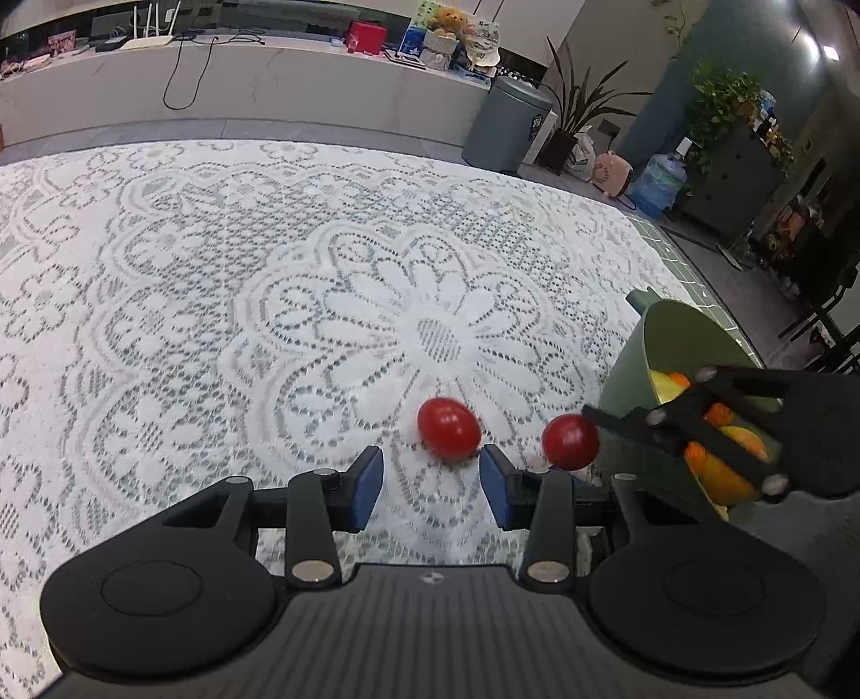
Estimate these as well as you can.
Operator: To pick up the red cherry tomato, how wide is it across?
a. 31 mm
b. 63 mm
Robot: a
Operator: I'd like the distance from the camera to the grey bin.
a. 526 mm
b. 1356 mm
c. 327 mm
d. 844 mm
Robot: b
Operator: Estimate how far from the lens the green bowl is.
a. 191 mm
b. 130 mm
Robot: a
